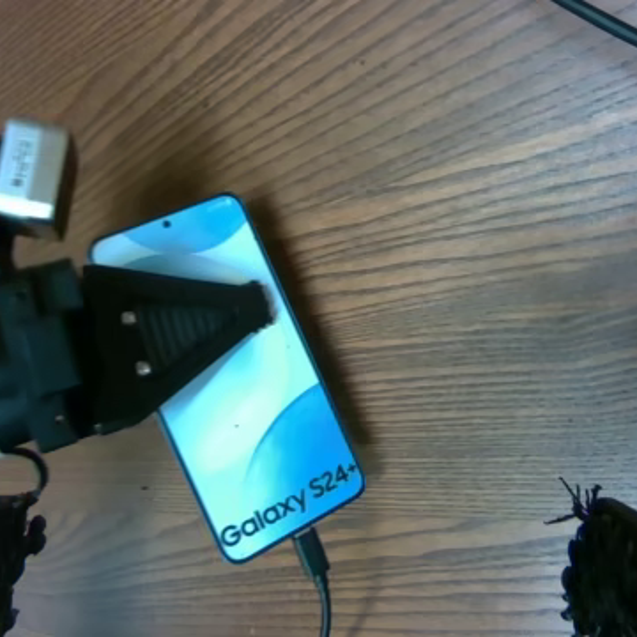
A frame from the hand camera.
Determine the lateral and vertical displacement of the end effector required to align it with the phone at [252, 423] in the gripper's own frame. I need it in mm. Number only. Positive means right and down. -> (-25, 82)
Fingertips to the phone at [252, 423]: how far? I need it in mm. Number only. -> 169
